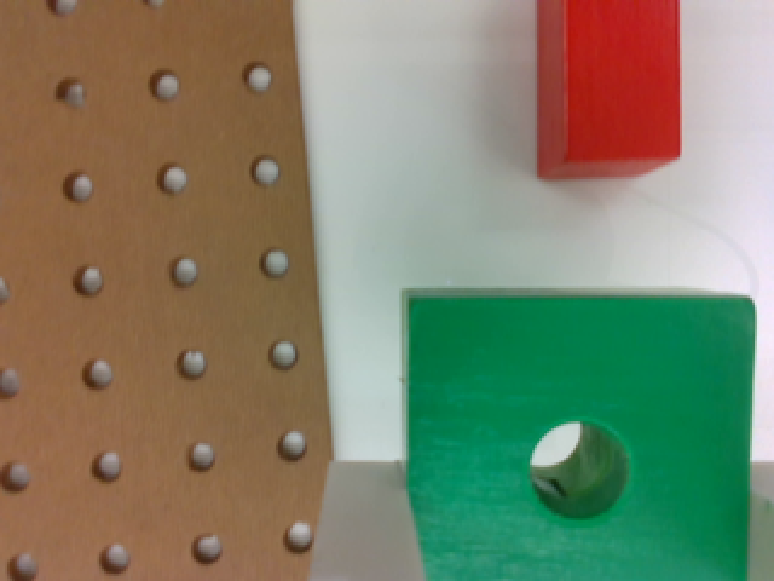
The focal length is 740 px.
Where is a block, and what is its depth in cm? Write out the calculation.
Position in the image: (608, 54)
Edge pixels: (540, 89), (678, 89)
Size in pixels = 678 - 540 = 138 px
Real size ~ 3.4 cm
Distance from the camera = focal length * real size / size in pixels = 740 * 3.4 / 138 = 18.2 cm
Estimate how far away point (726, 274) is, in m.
0.205
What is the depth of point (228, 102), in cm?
19.9
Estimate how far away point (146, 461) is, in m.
0.201
